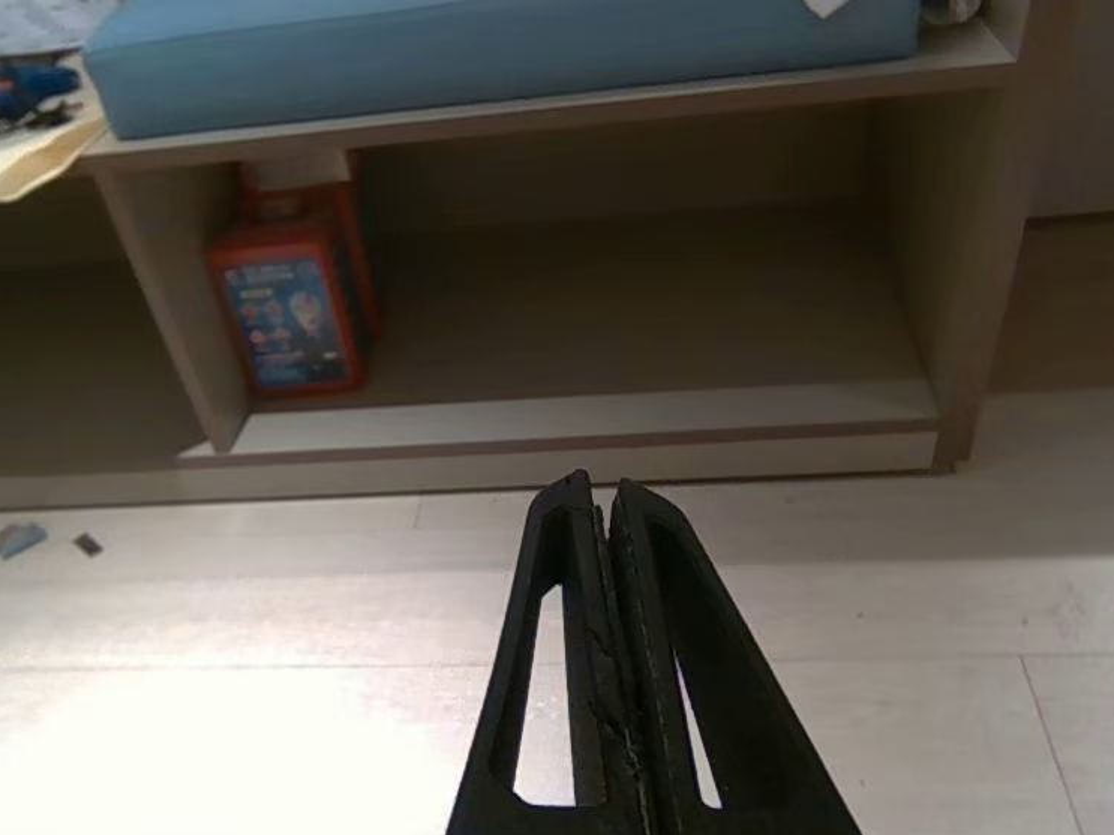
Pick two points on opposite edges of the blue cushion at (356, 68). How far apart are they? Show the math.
Physical span ≈ 60.2 cm
Edge pixels: (89, 68), (792, 68)
Apparent span = 792 - 89 = 703 px
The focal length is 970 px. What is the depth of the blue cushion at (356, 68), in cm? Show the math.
Distance from the camera = focal length × physical span / apparent span = 970 × 60.2 / 703 = 83.1 cm
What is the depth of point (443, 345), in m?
1.216
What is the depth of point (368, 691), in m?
0.941
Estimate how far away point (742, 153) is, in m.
1.312
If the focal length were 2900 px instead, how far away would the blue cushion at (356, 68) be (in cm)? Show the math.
Distance from the camera = focal length × physical span / apparent span = 2900 × 60.2 / 703 = 248.3 cm
